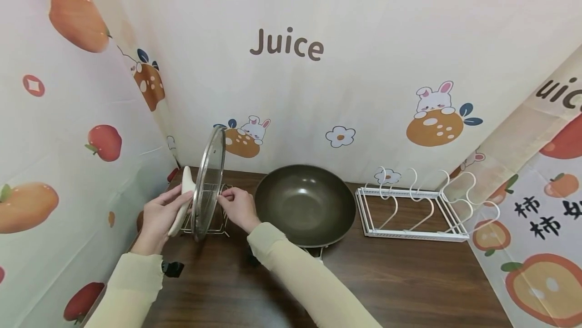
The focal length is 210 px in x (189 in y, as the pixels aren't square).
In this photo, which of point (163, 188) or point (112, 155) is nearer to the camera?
point (112, 155)

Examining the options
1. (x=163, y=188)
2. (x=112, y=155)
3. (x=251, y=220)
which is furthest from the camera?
(x=163, y=188)

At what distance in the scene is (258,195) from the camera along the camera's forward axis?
0.66 meters

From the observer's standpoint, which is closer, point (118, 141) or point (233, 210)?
point (233, 210)

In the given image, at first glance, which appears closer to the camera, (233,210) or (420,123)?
(233,210)

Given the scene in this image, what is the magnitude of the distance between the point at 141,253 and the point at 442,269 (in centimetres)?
74.9

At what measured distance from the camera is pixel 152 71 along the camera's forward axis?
1.855 feet

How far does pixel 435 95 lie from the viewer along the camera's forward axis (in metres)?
0.53

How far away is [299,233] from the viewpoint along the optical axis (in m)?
0.58

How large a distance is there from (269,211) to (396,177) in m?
0.47

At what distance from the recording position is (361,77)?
0.48m

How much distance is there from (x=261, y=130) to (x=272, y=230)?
0.32 meters

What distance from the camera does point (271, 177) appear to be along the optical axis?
679mm

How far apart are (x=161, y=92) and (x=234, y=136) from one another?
0.811 feet

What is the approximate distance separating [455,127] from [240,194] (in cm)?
59.9

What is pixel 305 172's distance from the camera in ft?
2.26

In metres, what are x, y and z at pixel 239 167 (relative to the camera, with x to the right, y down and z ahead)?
(-0.182, 0.011, 0.749)

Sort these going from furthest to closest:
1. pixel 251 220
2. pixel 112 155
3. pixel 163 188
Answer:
1. pixel 163 188
2. pixel 112 155
3. pixel 251 220

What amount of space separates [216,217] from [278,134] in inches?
13.55

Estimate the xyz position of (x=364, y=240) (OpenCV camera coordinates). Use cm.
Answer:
(22.4, 25.7, 64.4)

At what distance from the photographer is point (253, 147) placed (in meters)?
0.67

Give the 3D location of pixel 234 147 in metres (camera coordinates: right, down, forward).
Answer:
(-0.182, -0.062, 0.684)

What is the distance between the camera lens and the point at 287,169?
68.3cm
